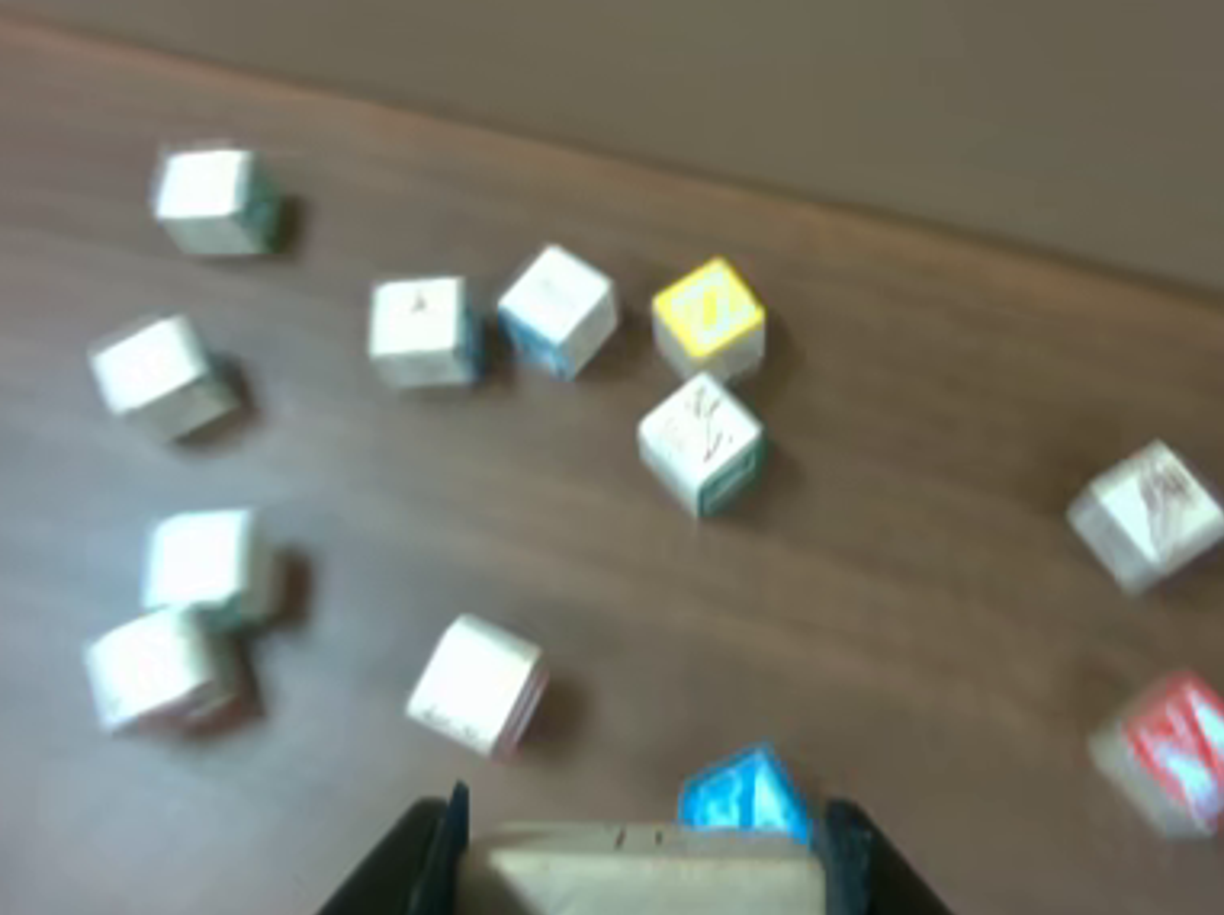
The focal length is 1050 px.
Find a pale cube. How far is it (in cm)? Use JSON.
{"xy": [162, 380], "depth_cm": 37.3}
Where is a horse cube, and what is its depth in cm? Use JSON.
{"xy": [1148, 518], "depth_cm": 32.8}
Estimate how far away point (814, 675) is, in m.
0.346
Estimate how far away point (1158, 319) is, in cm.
38.5
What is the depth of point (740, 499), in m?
0.371
